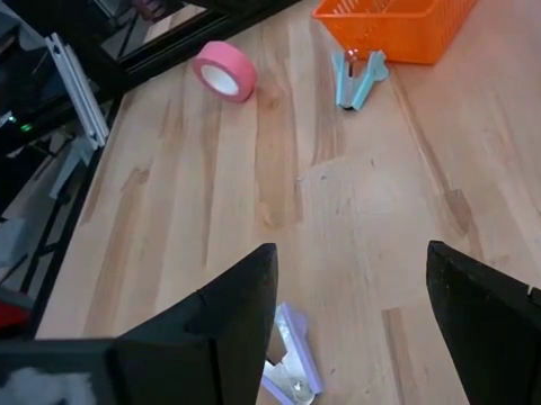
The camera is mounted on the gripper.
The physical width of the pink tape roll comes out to 60mm.
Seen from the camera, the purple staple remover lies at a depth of 200mm.
